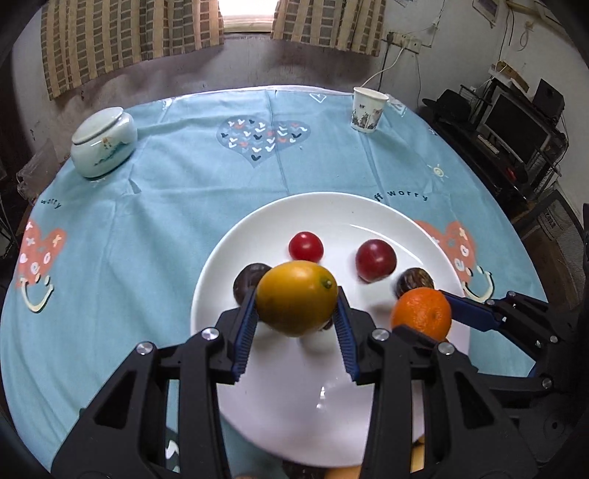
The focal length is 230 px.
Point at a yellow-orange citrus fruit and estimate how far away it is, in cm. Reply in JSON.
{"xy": [296, 297], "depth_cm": 9.3}
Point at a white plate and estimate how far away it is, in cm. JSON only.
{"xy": [258, 387], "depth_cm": 14.6}
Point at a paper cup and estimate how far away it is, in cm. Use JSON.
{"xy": [369, 109], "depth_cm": 36.9}
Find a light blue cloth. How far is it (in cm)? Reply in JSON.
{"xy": [166, 192], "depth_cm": 26.1}
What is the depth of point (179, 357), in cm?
7.0
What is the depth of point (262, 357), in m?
0.163
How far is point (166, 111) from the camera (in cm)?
39.4
